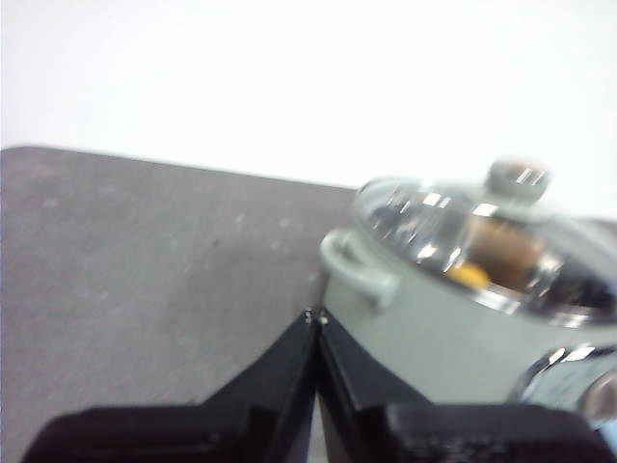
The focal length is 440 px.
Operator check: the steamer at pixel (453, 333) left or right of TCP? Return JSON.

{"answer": "right"}

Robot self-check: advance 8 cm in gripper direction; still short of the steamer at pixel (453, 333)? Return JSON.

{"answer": true}

